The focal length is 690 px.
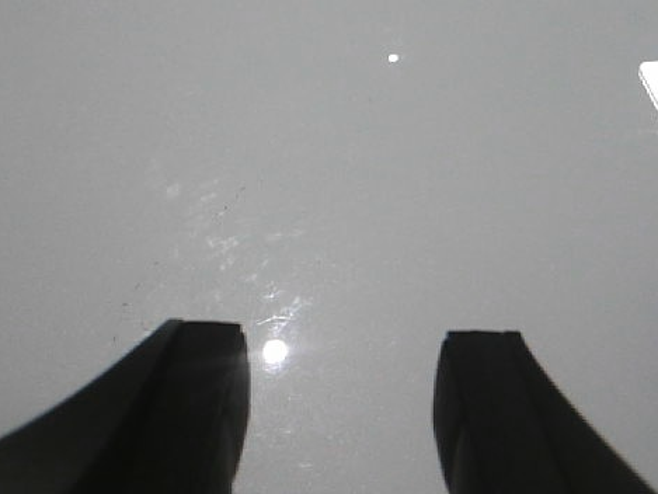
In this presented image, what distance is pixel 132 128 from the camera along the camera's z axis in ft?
1.502

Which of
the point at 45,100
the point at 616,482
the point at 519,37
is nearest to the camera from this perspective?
the point at 616,482

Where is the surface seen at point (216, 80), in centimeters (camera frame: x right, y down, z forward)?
(-8.0, -11.8, 48.8)

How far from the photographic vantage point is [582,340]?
0.349 metres

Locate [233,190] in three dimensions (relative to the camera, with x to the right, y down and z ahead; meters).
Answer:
(-0.058, -0.035, 0.420)

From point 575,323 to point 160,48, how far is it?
1.159 feet

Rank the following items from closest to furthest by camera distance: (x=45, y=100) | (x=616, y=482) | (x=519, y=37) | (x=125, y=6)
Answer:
(x=616, y=482), (x=45, y=100), (x=519, y=37), (x=125, y=6)

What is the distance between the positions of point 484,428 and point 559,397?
0.56 inches

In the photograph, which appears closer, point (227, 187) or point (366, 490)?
point (366, 490)

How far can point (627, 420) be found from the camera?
1.056 ft

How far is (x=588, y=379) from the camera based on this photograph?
0.335m

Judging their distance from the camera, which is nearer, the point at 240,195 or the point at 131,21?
the point at 240,195

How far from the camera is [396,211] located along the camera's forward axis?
1.329 feet

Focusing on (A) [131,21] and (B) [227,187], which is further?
(A) [131,21]

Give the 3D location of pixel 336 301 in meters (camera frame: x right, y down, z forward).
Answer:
(0.004, 0.029, 0.367)

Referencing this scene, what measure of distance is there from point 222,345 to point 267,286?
0.265 metres

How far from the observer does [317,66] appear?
495mm

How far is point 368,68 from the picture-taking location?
0.493 meters

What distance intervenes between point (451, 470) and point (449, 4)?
502mm

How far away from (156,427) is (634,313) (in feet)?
1.056

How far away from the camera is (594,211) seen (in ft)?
1.316

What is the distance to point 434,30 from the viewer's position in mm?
521

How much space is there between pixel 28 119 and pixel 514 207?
0.322m
